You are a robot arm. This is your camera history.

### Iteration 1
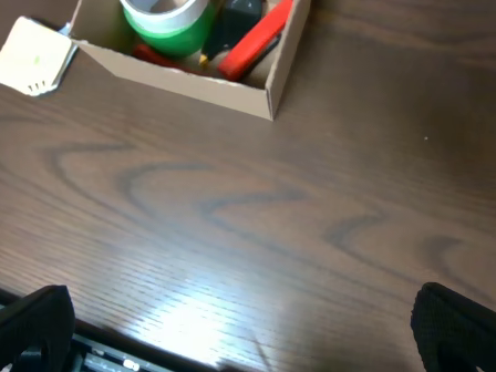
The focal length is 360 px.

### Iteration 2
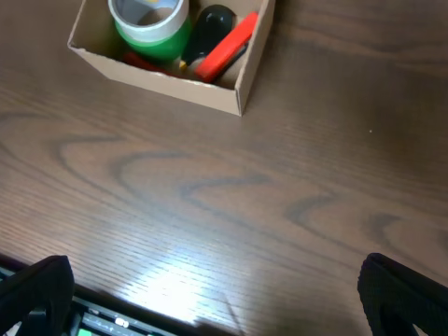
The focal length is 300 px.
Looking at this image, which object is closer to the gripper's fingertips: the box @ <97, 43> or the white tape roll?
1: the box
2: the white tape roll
2: the white tape roll

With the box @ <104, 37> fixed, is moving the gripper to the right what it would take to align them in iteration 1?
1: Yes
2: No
2: No

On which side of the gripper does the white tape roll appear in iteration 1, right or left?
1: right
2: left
2: left

